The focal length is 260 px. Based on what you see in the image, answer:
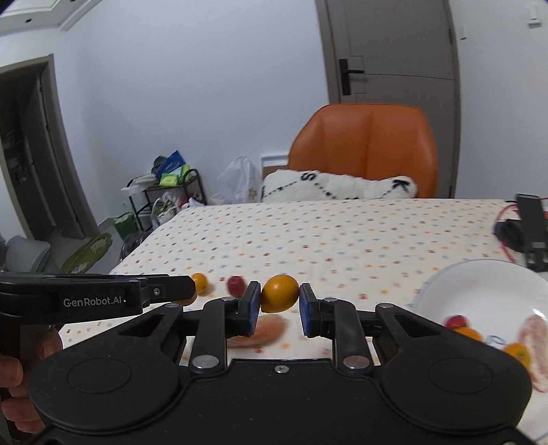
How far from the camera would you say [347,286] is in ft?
0.923

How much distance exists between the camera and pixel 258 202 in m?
1.670

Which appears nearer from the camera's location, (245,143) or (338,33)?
(338,33)

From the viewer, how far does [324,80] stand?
1400 millimetres

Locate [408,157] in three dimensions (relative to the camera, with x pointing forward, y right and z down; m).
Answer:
(0.624, 0.367, -0.179)

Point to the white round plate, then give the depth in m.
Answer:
(481,285), 0.202 m

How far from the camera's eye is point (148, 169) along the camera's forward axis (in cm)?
201.4

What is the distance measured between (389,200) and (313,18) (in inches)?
56.30

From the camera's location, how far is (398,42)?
1142mm

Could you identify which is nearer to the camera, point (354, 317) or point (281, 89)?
point (354, 317)

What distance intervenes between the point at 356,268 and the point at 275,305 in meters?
0.202

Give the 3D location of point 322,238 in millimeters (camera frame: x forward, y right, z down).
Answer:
(377, 72, 24)

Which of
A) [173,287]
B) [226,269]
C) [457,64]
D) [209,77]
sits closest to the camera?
[173,287]

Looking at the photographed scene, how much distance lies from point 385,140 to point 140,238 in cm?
173.8

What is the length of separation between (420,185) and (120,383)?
0.688 metres

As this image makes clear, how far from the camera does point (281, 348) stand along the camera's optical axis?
22.2 cm

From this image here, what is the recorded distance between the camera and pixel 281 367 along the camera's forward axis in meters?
0.056

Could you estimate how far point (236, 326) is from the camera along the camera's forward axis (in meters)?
0.094
